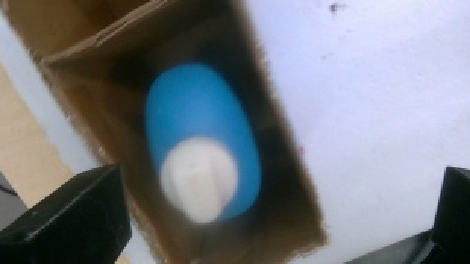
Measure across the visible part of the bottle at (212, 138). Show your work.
Actual size ≈ 5.2 cm
Edges: (151, 159), (249, 127)
Size in the image = √((249 - 151)² + (159 - 127)²) = 103 px
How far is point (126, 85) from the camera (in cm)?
23.8
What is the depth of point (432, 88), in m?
0.319
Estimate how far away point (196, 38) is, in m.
0.302
